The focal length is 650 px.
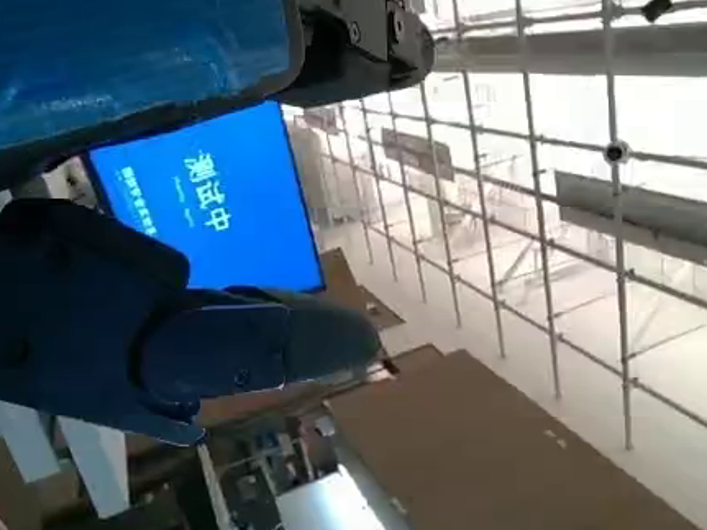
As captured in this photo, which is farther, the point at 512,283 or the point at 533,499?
the point at 512,283

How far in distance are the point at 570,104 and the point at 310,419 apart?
2.413 metres

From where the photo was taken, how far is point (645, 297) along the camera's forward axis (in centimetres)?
385.1

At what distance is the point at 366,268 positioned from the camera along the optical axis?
6064 millimetres

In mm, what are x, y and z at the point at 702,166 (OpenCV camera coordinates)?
(1652, -468, 3162)

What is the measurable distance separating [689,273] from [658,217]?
35.2cm

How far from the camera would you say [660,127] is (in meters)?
3.352

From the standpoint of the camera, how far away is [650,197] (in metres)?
3.513

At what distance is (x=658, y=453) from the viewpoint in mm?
3524

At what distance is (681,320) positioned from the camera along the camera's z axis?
3.647 m

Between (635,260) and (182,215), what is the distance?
3.337m

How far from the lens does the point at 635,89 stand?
341.5 centimetres

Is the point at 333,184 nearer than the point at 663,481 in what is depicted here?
No

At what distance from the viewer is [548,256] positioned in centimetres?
448.0

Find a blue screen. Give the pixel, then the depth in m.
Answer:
(222,197), 1.127 m

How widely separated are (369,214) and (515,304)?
186.3cm

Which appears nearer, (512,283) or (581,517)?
(581,517)

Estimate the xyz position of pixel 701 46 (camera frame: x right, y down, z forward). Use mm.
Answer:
(1454, -916, 2788)
